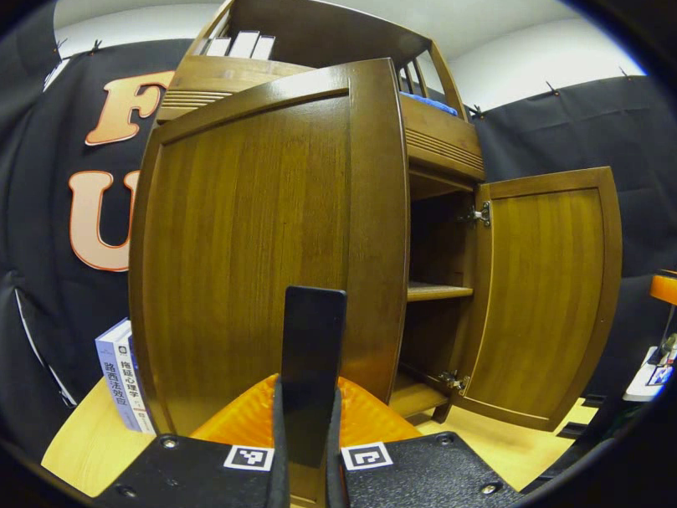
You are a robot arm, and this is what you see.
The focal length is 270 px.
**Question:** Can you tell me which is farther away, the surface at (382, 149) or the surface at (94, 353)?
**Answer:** My answer is the surface at (94, 353).

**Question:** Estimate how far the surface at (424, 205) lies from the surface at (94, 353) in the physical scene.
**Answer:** The distance is about 1.13 metres.

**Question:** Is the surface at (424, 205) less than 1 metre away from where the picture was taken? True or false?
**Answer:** True

